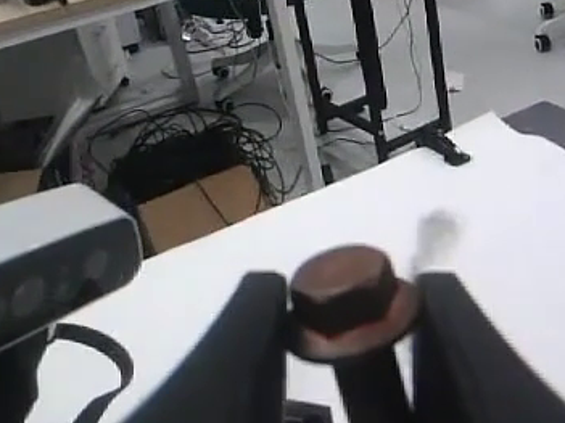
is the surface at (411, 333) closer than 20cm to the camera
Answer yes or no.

yes

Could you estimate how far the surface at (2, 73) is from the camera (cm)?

It's 237cm away.

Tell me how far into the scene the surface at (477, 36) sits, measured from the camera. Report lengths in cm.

The camera is 311cm from the surface at (477, 36).

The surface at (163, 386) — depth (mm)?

Around 89mm.

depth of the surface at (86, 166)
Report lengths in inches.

Estimated at 85in.

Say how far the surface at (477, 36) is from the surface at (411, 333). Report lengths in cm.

318cm or so.

